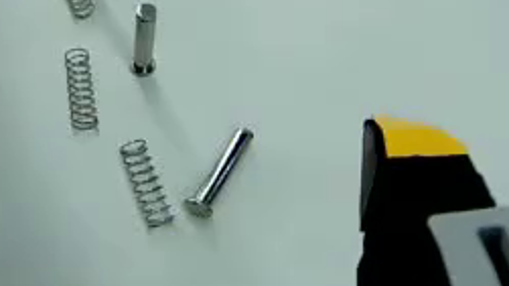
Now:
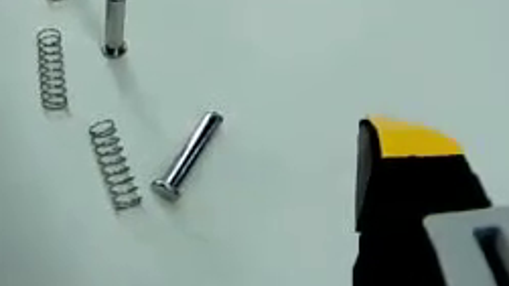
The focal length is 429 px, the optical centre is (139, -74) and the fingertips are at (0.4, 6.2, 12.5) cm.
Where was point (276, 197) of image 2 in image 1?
[305, 212]
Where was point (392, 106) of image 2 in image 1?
[401, 109]
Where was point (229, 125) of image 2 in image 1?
[260, 142]
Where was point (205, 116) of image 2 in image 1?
[236, 133]
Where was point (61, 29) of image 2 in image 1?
[89, 48]
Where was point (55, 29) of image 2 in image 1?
[83, 48]
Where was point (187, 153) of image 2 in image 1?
[219, 170]
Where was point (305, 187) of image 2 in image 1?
[333, 200]
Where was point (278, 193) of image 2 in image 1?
[307, 207]
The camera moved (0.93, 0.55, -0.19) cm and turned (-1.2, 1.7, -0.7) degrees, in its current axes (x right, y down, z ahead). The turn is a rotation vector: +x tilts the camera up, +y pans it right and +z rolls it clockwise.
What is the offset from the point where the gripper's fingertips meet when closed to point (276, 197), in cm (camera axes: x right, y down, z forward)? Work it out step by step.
Same point in image 1: (305, 212)
Lens distortion: too large to triangulate
Estimated depth ~ 19.6 cm
Right of the camera ~ 7.7 cm
Down from the camera ~ 15.2 cm
From the fingertips = (right, down, depth) - fingertips = (7.7, 15.2, 19.6) - (0.4, 6.2, 12.5) = (7.3, 9.0, 7.1) cm
Would closing now pinch that exact spot? no
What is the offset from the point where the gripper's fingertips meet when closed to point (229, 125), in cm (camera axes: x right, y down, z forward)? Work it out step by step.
Same point in image 1: (260, 142)
Lens distortion: too large to triangulate
Estimated depth ~ 23.3 cm
Right of the camera ~ 5.4 cm
Down from the camera ~ 11.9 cm
From the fingertips = (right, down, depth) - fingertips = (5.4, 11.9, 23.3) - (0.4, 6.2, 12.5) = (5.0, 5.7, 10.8) cm
Would closing now pinch that exact spot? no
